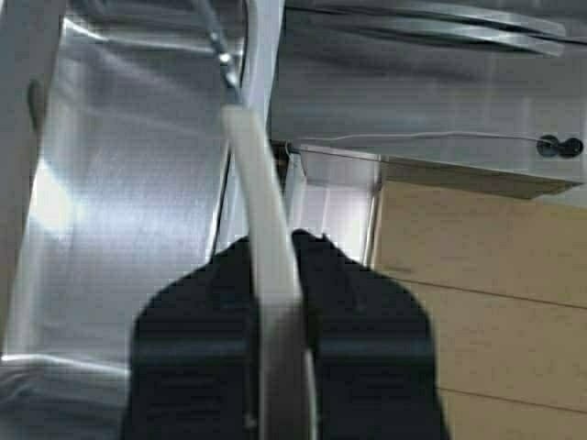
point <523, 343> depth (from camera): 1.75 m
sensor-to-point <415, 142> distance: 1.78 m
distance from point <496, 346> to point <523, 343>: 0.08 m
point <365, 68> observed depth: 1.84 m
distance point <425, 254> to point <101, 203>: 1.35 m
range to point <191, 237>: 0.60 m
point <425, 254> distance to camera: 1.82 m
